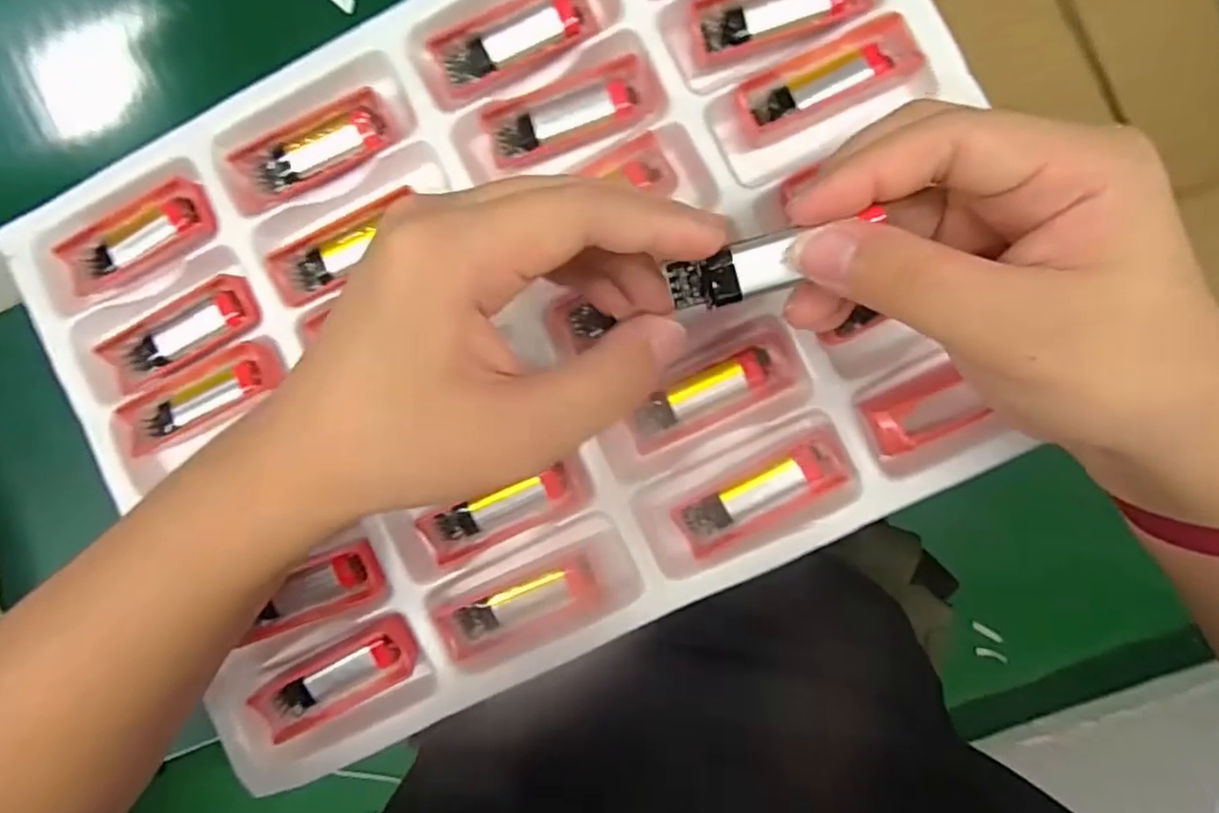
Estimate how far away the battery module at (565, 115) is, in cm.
32.2
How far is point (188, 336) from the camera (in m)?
0.333
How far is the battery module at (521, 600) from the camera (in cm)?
32.4
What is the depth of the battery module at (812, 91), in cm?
31.1
